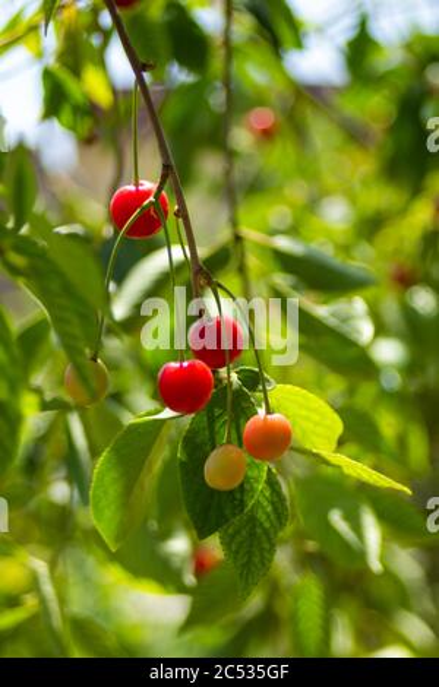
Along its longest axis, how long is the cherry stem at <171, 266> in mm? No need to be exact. 53 mm
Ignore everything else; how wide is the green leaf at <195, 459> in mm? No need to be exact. 28 mm
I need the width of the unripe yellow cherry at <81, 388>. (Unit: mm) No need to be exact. 15 mm
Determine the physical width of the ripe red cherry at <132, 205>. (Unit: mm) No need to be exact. 19 mm
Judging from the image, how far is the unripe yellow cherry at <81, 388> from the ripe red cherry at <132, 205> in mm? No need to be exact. 64 mm
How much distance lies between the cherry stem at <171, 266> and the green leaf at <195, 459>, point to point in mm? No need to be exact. 63 mm
